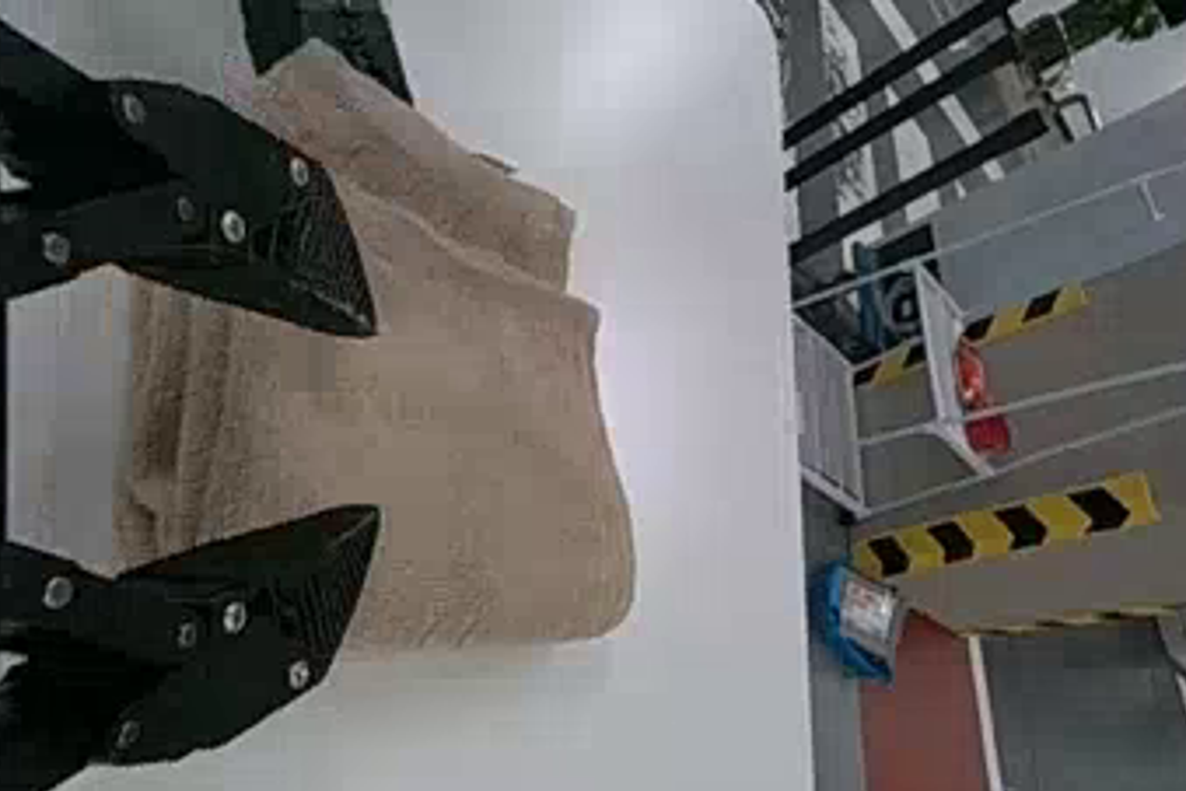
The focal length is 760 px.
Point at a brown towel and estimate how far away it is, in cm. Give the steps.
Location: (432, 421)
Opposite edges: (134, 348), (593, 348)
Size in the image = 593 − 134 = 459 px
Actual size ≈ 17.7 cm
Depth = focal length × actual size / size in the image = 760 × 17.7 / 459 = 29.3 cm
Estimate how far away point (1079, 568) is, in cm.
208.6
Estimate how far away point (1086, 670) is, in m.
3.799
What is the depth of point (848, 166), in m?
3.408
